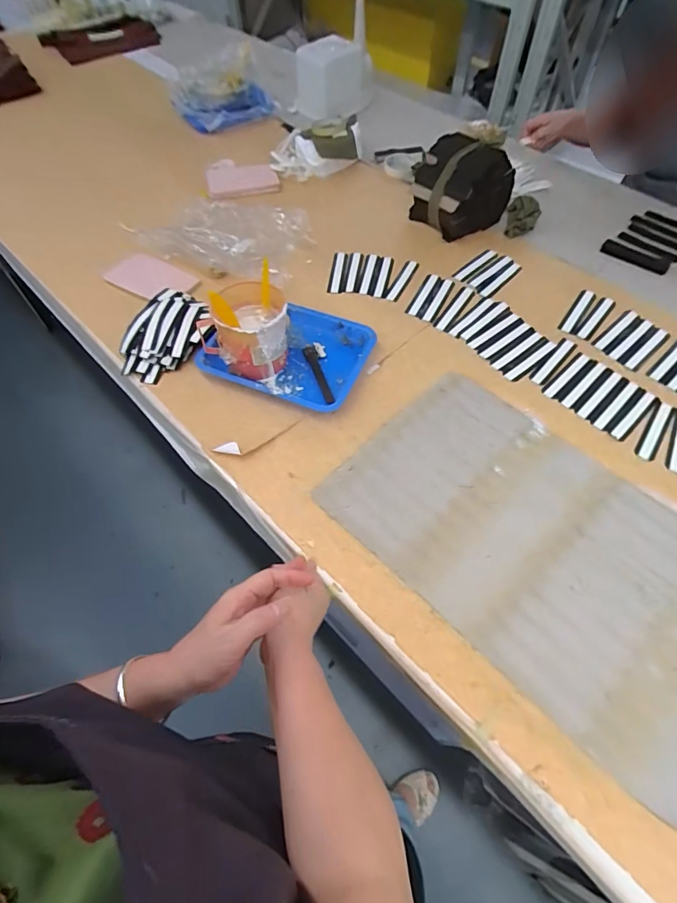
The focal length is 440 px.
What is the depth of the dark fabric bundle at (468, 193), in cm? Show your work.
Edge pixels: (480, 141), (443, 239)
Actual size ≈ 23.6 cm
Size in pixels = √((480 − 443)² + (239 − 141)²) = 105 px
Depth = focal length × actual size ÷ size in pixels = 440 × 23.6 ÷ 105 = 98.9 cm
